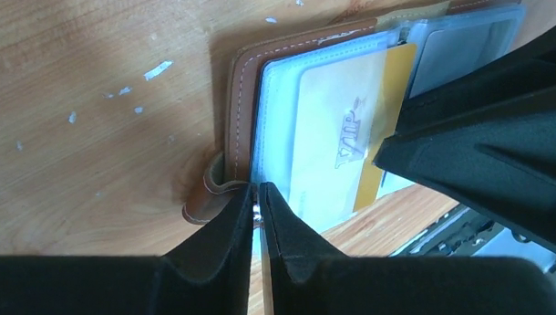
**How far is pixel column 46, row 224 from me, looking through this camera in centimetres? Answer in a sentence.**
In this image, the depth of pixel column 46, row 224 is roughly 11.7 centimeters.

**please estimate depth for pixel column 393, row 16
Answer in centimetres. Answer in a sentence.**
The camera depth at pixel column 393, row 16 is 14.4 centimeters.

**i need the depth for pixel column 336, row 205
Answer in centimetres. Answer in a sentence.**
Pixel column 336, row 205 appears at a camera distance of 18.5 centimeters.

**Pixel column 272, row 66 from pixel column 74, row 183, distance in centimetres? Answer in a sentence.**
Taking depth into account, pixel column 272, row 66 and pixel column 74, row 183 are 7.0 centimeters apart.

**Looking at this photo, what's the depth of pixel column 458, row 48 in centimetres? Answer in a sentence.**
The camera is separated from pixel column 458, row 48 by 17.1 centimeters.

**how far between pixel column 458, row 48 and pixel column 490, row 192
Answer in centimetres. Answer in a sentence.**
Measured point to point, pixel column 458, row 48 and pixel column 490, row 192 are 6.2 centimeters apart.

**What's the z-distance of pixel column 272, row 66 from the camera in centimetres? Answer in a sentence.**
Looking through the camera, pixel column 272, row 66 is about 12.2 centimeters away.

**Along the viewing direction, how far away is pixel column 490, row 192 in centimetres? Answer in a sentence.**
The camera sees pixel column 490, row 192 at a depth of 15.6 centimeters.

